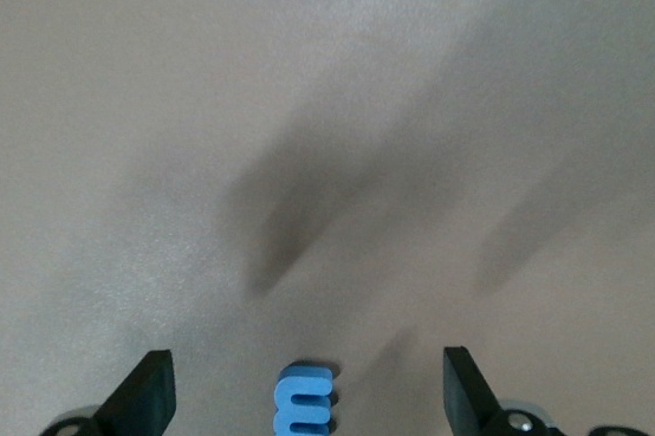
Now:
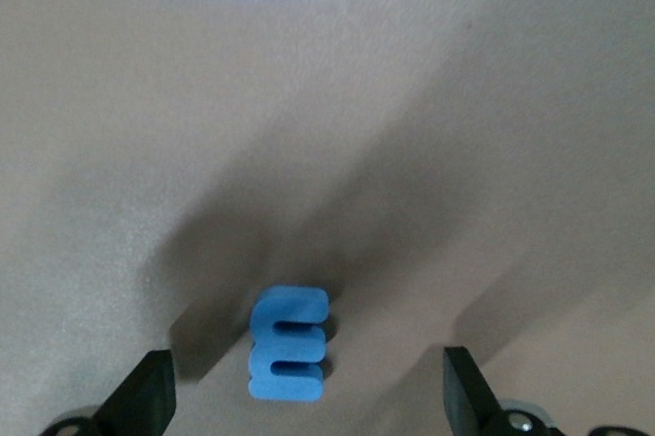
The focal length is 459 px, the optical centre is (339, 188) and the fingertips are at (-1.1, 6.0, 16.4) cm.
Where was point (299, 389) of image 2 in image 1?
out of view
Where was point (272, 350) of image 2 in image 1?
[291, 414]
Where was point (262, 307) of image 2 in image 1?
[283, 383]
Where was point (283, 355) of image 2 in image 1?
[299, 418]
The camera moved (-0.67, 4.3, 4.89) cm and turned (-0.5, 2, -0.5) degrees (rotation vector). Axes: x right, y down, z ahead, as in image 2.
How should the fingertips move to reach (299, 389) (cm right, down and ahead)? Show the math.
Same point in image 1: out of view, so can't triangulate
Depth ≈ 14.7 cm
Right of the camera = (x - centre x) · depth / focal length = (299 - 339) · 14.7 / 459 = -1.3 cm
Down from the camera = (y - centre y) · depth / focal length = (389 - 188) · 14.7 / 459 = 6.4 cm
From the fingertips = (right, down, depth) - fingertips = (-1.3, 6.4, 14.7) - (-1.1, 6.0, 16.4) = (-0.2, 0.4, -1.7) cm
Between the fingers? yes
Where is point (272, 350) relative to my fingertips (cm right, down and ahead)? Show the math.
Same point in image 1: (291, 414)
Lens distortion: small
Corrected for the turn = (291, 414) rotated by (0.5, -2, 0.5) degrees = (273, 410)
Parallax in y = 410 - 350 = 60 px
Pixels from centre = 410 - 188 = 222 px
Depth = (focal length · move down - pixels from centre · move ahead) / parallax = (459 · 4.3 - 222 · 4.89) / 60 = (1973.7 - 1085.58) / 60 = 888.12 / 60 = 14.8 cm
Right of the camera = (x - centre x) · depth / focal length = (272 - 339) · 14.8 / 459 = -2.2 cm
Down from the camera = (y - centre y) · depth / focal length = (350 - 188) · 14.8 / 459 = 5.2 cm
From the fingertips = (right, down, depth) - fingertips = (-2.2, 5.2, 14.8) - (-1.1, 6.0, 16.4) = (-1.1, -0.8, -1.6) cm
Between the fingers? yes
